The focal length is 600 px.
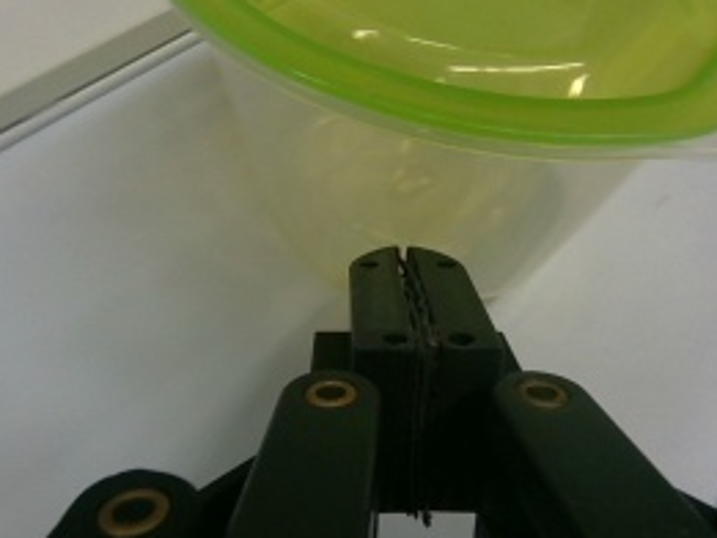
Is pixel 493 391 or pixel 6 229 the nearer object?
pixel 493 391

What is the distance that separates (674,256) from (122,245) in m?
0.13

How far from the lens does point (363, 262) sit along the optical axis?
0.10m

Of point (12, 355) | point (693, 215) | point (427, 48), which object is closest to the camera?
point (12, 355)

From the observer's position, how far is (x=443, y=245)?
13.3 cm

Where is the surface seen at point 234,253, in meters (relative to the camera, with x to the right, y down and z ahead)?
(-0.029, -0.003, 0.141)

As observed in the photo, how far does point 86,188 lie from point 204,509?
114 mm

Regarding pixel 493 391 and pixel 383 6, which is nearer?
pixel 493 391

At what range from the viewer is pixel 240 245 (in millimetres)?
142

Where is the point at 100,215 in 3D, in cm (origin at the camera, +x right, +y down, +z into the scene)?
(-6.4, -1.3, 14.6)

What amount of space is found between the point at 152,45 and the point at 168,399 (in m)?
0.10

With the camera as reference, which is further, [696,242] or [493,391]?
[696,242]

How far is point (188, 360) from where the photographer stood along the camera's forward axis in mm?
127

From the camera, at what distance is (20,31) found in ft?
0.53

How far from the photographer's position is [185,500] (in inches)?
2.33

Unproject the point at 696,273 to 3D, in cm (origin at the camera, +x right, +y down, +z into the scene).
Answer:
(7.9, 0.1, 14.1)

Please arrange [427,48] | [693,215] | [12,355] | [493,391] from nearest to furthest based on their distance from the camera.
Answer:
1. [493,391]
2. [12,355]
3. [693,215]
4. [427,48]

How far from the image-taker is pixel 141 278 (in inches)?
5.38

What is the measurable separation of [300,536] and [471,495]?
36 millimetres

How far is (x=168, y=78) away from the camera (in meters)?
0.17

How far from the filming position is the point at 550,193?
0.15 metres

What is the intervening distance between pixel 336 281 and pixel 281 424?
7.0cm

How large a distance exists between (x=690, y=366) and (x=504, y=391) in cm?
7.7
